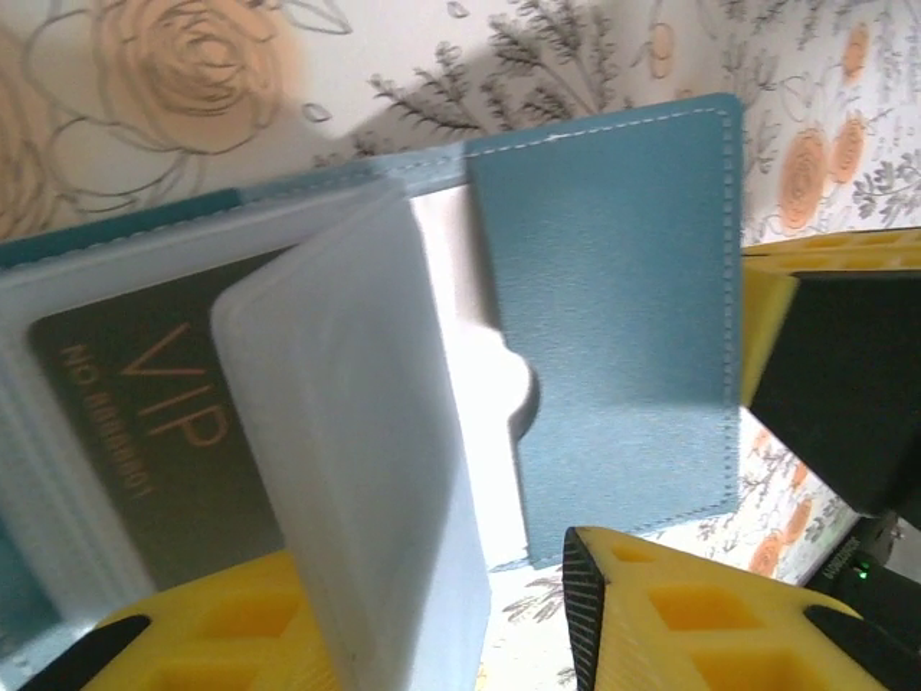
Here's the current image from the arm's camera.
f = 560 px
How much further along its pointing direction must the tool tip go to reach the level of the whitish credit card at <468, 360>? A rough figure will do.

About 4 centimeters along the axis.

